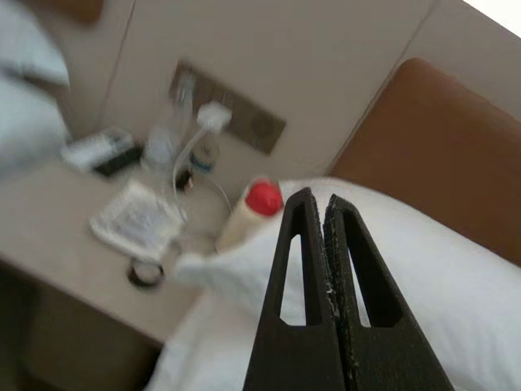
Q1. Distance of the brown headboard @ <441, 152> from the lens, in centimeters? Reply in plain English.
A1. The distance from the camera to the brown headboard @ <441, 152> is 84.7 centimeters.

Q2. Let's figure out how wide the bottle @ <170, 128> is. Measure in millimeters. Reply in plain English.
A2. The span of the bottle @ <170, 128> from edge to edge is 74 millimeters.

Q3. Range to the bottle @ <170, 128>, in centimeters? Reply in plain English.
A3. The bottle @ <170, 128> is at a depth of 92.5 centimeters.

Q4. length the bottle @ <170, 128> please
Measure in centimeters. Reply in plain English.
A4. Measured end to end, the bottle @ <170, 128> is approximately 23.5 centimeters.

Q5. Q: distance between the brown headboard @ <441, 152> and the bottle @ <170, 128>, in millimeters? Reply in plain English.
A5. As the crow flies, the brown headboard @ <441, 152> to the bottle @ <170, 128> is 613 millimeters.

